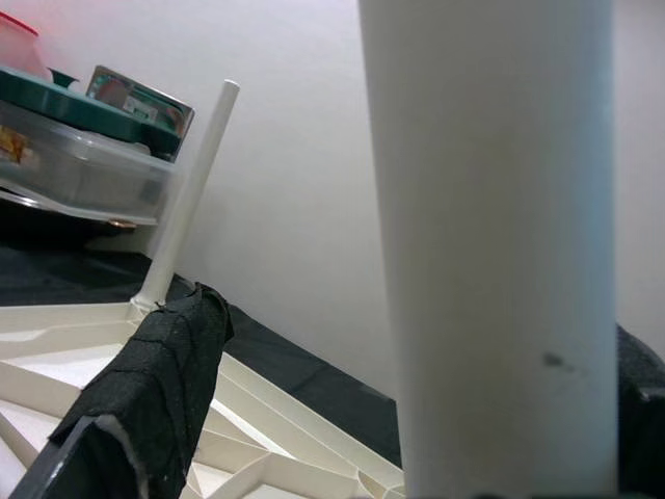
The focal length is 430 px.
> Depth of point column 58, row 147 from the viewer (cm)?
About 64.5 centimeters
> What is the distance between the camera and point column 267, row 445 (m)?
About 0.459 meters
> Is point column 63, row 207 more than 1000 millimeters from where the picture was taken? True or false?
False
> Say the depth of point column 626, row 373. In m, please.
About 0.065 meters
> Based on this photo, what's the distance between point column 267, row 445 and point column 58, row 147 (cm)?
About 54.4 centimeters
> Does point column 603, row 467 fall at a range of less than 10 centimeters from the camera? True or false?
True
